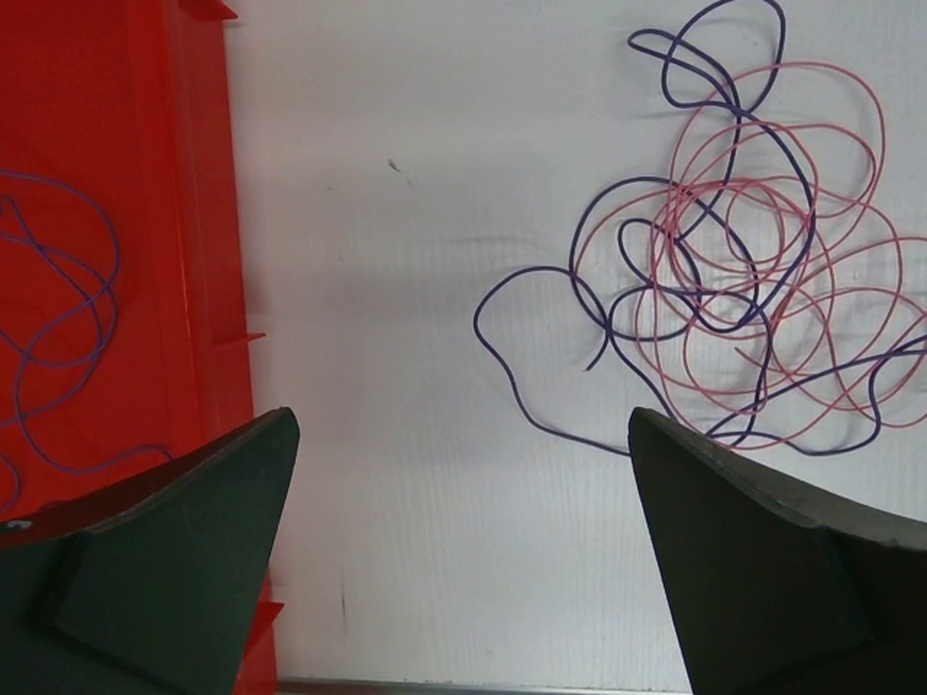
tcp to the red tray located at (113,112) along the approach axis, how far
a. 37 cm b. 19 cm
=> b
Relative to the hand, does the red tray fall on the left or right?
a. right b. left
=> b
